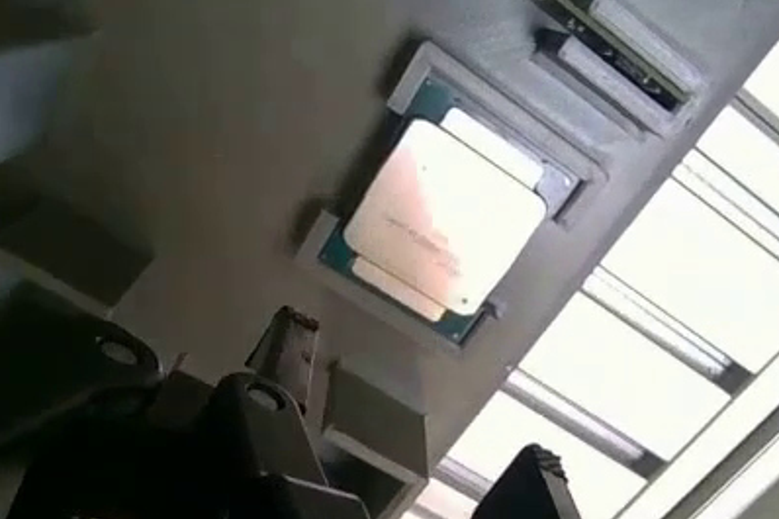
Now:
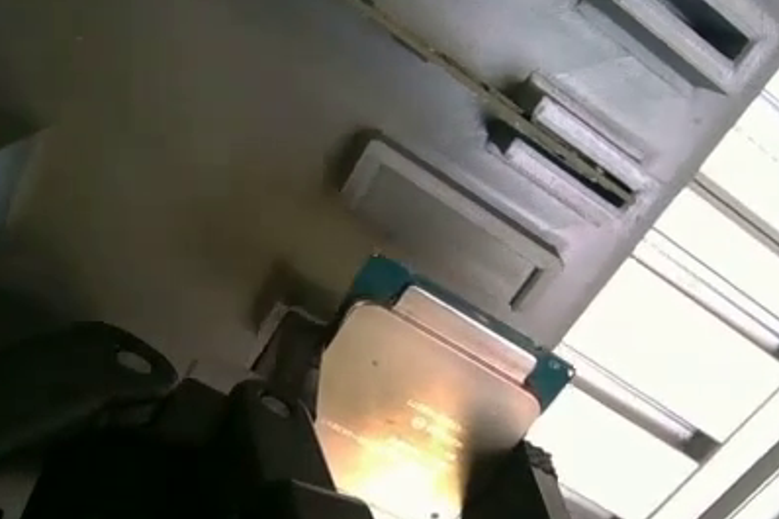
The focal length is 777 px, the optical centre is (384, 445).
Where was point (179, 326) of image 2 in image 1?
[217, 242]
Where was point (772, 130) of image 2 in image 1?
out of view
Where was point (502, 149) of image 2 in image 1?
[552, 53]
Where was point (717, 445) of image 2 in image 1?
[750, 377]
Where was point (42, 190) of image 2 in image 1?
[84, 96]
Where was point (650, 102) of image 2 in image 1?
[699, 11]
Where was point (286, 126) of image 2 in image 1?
[335, 31]
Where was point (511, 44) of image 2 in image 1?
out of view
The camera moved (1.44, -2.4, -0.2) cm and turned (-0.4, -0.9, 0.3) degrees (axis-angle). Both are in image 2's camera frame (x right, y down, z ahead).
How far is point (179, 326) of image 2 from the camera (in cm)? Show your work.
In image 1: (217, 242)
Lens distortion: small
Without the rotation = (217, 242) rotated by (0.4, 0.9, -0.3) degrees = (228, 238)
Shift in y = 238 - 326 = -88 px
Pixels from centre = 238 - 445 = -207 px
Depth = (focal length * move down - pixels from centre * move ahead) / shift = (777 * (-2.4) - (-207) * (-0.2)) / (-88) = (-1864.8 - 41.4) / (-88) = -1906.2 / (-88) = 21.7 cm
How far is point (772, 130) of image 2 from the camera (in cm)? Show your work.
In image 1: out of view, so can't triangulate
Depth by eye: about 19.6 cm
